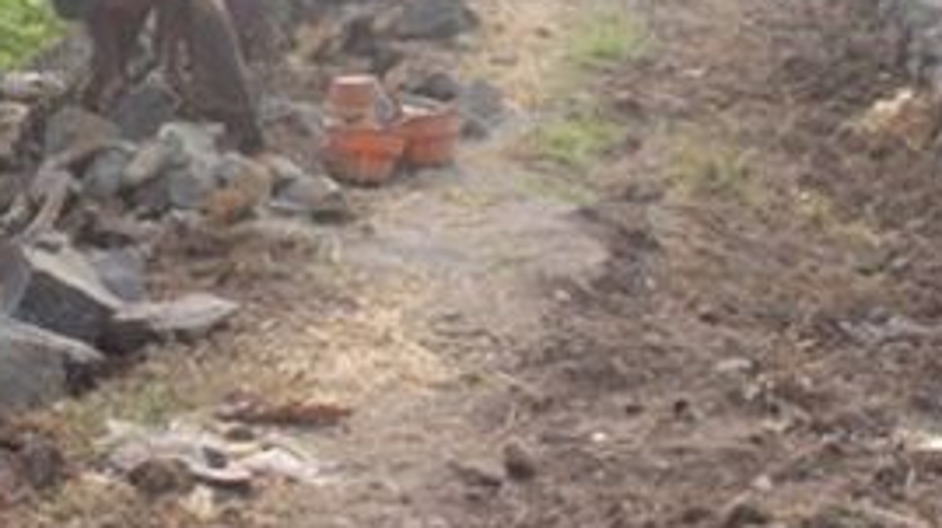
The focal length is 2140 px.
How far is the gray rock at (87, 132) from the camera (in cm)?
939.1
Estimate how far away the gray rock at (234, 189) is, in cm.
889.1
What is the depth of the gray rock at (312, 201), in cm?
910.9
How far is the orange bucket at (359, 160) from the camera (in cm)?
971.9
